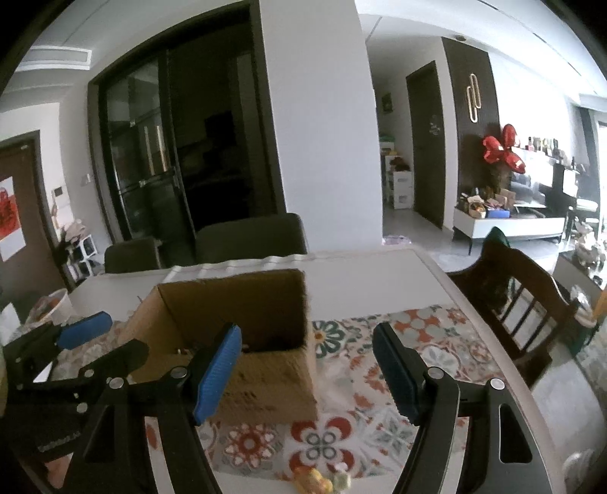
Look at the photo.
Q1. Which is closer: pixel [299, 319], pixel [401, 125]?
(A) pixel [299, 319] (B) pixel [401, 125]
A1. (A)

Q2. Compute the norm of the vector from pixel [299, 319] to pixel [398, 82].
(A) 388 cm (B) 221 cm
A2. (A)

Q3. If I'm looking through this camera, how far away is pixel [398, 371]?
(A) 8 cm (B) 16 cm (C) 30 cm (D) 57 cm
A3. (A)

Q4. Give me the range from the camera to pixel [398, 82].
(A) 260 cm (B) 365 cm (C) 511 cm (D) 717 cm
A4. (A)

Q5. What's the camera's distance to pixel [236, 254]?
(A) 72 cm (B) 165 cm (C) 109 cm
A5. (A)

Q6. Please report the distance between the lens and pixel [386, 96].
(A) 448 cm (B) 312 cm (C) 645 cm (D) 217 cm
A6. (B)

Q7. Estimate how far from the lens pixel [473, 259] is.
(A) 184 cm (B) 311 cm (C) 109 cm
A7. (A)

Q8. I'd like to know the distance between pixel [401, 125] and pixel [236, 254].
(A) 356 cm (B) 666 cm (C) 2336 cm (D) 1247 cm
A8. (A)

